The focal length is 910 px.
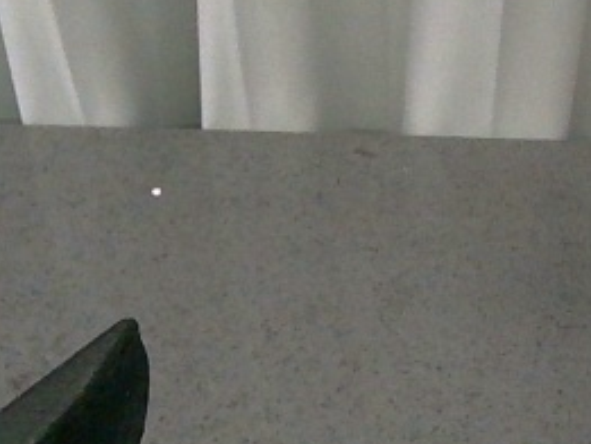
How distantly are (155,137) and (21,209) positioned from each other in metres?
0.114

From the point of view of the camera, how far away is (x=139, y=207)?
0.603 meters

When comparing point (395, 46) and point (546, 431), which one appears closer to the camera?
point (546, 431)

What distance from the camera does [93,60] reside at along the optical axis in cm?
65.5

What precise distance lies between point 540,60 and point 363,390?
285mm

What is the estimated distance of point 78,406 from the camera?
8.7cm

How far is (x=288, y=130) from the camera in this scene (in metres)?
0.677

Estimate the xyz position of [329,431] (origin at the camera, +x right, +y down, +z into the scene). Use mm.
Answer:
(17, 99, 436)

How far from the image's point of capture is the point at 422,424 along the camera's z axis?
435 mm

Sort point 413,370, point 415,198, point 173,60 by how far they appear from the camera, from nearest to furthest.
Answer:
point 413,370 → point 415,198 → point 173,60

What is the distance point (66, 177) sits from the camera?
0.639m

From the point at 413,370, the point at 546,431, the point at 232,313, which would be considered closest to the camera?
the point at 546,431

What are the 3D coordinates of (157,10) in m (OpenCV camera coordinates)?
(-0.097, -0.152, 0.659)

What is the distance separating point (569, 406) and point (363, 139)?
285mm

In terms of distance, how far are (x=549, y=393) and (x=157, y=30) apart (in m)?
0.390

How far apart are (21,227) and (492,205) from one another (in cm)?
29.7

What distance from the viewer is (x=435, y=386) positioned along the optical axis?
456 mm

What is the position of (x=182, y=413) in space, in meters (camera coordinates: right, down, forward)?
(-0.053, 0.092, 0.454)

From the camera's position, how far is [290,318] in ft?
1.661

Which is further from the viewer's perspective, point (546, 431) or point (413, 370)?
point (413, 370)

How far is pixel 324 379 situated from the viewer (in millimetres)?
465

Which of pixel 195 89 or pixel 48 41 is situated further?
pixel 195 89

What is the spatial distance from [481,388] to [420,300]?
75 millimetres
